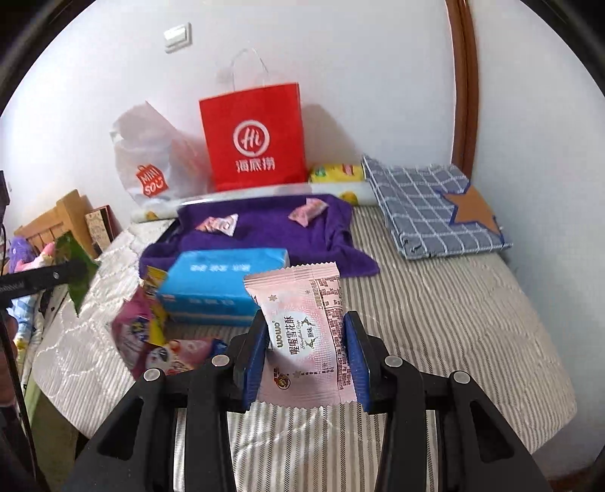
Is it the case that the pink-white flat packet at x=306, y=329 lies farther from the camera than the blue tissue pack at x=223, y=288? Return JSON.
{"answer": false}
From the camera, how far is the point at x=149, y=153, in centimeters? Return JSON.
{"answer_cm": 41.9}
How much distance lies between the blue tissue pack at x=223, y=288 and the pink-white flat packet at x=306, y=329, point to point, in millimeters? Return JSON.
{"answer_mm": 160}
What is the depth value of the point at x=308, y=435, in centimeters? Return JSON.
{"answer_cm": 16.2}
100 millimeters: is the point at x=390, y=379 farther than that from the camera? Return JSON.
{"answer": false}
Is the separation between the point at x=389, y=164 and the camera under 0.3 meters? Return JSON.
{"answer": false}
